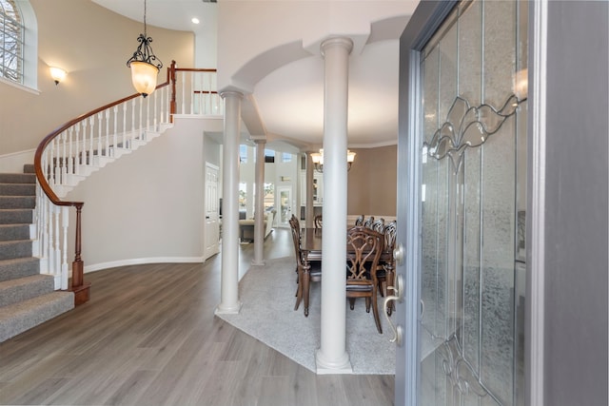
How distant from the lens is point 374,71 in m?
2.84

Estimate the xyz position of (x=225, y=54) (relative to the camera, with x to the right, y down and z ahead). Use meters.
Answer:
(-0.81, -1.53, 2.83)

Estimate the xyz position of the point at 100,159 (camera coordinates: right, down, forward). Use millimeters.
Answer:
(-3425, -735, 4598)

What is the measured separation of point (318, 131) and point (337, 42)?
320 centimetres

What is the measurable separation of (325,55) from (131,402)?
274 centimetres

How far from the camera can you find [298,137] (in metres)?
5.79

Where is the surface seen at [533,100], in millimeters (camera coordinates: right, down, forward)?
(429, -193, 514)

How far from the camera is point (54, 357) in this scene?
7.16 feet

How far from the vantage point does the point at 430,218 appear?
1.06 m

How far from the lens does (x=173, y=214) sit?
18.2 feet

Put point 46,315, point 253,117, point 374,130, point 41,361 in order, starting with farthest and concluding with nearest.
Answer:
1. point 374,130
2. point 253,117
3. point 46,315
4. point 41,361

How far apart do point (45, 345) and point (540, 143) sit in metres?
3.51

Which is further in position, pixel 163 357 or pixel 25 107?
pixel 25 107

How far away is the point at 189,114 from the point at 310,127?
253cm

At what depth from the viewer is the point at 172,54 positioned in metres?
6.79

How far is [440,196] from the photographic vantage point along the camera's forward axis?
1.00 metres

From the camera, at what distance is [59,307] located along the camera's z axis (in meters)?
2.96

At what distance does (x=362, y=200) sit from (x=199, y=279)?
3.91 m

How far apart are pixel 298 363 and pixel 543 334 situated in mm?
2027

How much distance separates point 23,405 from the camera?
169 cm

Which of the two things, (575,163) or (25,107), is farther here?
(25,107)

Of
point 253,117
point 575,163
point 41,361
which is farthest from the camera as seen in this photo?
point 253,117
